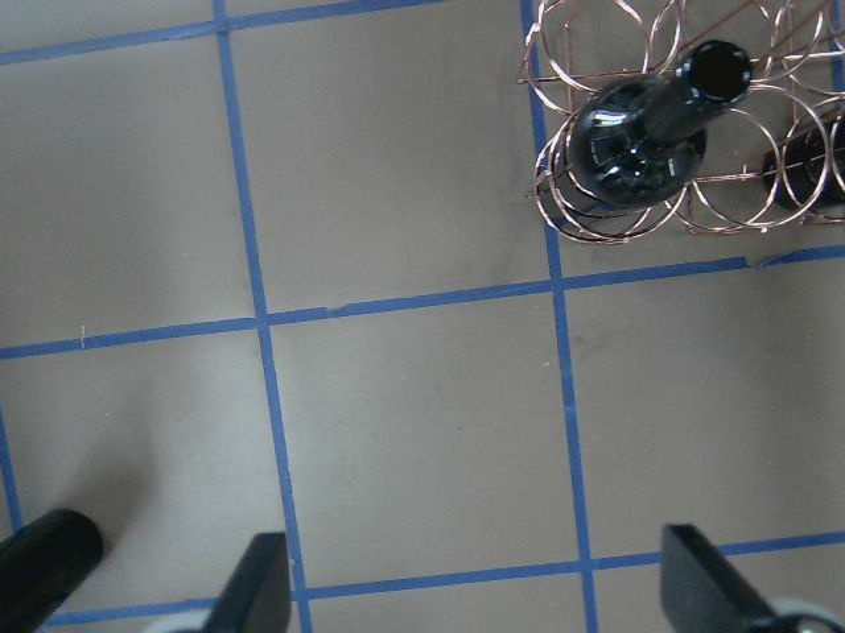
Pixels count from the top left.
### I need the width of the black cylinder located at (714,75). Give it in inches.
1.0

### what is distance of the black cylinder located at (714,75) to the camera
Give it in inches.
9.3

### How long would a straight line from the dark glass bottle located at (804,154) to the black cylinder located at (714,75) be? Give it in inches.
8.7

